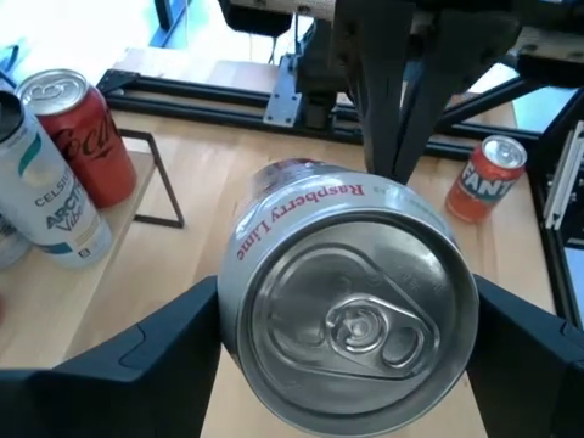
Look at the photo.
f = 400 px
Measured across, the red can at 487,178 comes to sixty-one millimetres.
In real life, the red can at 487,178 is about one hundred twenty-five millimetres long.
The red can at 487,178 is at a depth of four hundred ninety-three millimetres.
